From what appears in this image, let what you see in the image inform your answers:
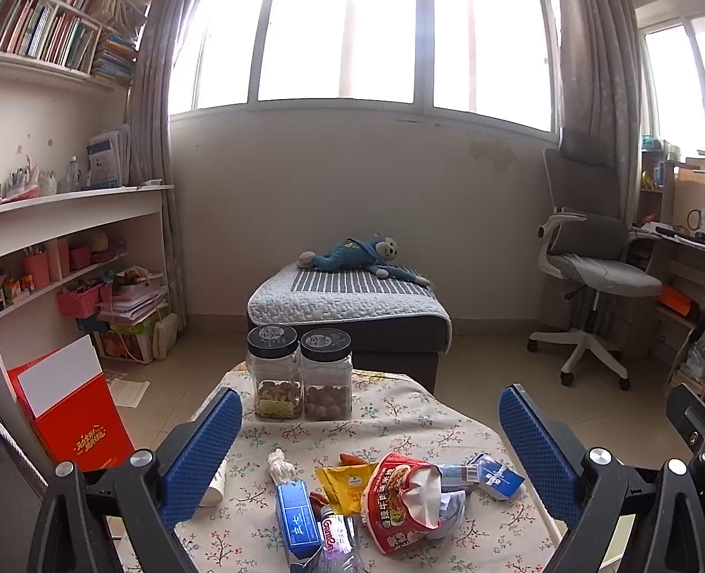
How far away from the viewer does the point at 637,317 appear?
1.162m

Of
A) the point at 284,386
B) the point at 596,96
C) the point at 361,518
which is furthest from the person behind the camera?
the point at 596,96

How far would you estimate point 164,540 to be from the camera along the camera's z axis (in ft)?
0.133

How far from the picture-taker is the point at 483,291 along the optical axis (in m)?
1.498

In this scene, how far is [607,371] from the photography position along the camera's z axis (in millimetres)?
1119

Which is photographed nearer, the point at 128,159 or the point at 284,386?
the point at 284,386

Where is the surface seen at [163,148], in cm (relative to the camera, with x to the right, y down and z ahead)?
(-83.9, -61.4, 113.7)

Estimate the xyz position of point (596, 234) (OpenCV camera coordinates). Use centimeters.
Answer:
(112.8, -25.8, 115.9)

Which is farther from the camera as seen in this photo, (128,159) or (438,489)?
(128,159)

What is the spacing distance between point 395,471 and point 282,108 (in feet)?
4.590

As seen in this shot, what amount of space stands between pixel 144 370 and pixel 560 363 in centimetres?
184.6

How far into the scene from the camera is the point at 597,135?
3.821ft

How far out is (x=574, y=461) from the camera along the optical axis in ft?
0.209

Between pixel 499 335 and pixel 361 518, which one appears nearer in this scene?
pixel 361 518

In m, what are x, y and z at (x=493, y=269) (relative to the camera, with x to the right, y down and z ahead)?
(0.686, -0.091, 1.463)

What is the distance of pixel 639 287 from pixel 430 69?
4.239 ft

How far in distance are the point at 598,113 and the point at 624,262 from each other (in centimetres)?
80.5

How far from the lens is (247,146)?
1.277 meters

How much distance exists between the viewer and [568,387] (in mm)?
1042

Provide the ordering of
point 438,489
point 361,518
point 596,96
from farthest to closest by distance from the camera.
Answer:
point 596,96, point 361,518, point 438,489

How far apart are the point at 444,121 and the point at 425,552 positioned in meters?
1.494

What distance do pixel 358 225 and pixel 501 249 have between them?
704mm

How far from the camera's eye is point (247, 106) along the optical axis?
1.230m
